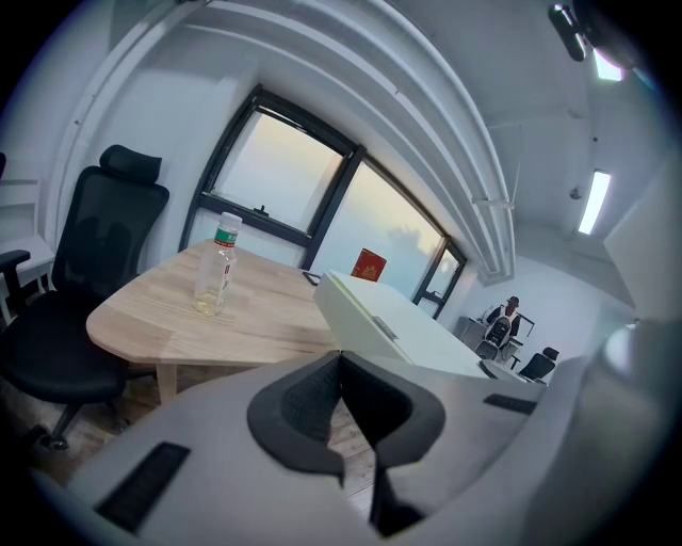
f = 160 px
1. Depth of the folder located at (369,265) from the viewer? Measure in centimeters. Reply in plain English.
The folder located at (369,265) appears at a camera distance of 82.6 centimeters.
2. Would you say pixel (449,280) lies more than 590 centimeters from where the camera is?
No.
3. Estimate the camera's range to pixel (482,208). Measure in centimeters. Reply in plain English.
Measured from the camera, pixel (482,208) is 127.2 centimeters away.
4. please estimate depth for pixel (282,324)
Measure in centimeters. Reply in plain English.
Pixel (282,324) appears at a camera distance of 36.9 centimeters.
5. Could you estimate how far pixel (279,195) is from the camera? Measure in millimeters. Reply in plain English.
The distance from the camera to pixel (279,195) is 1063 millimeters.
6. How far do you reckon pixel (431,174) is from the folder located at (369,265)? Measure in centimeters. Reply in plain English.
The distance from pixel (431,174) to the folder located at (369,265) is 107.5 centimeters.
